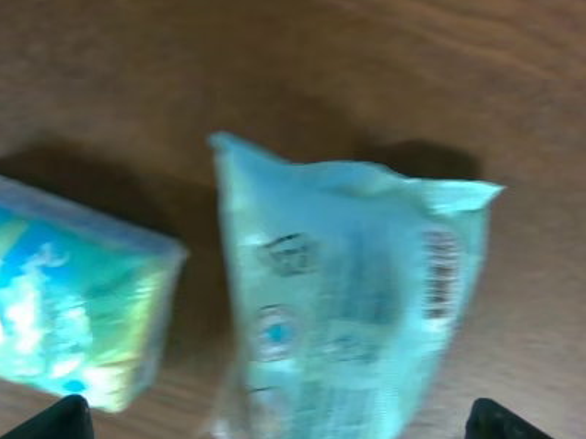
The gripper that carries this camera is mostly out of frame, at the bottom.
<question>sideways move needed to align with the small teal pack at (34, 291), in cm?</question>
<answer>Should be 6.3 centimeters left.</answer>
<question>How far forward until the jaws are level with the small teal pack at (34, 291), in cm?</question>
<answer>3.6 centimeters.</answer>
